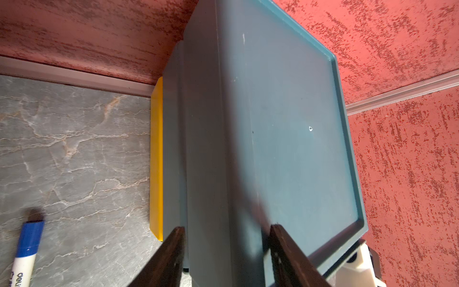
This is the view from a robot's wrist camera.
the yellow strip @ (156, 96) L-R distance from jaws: left 10 centimeters
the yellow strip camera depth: 24 centimeters
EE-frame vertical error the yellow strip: up 4 centimeters
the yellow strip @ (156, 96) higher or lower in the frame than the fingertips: higher
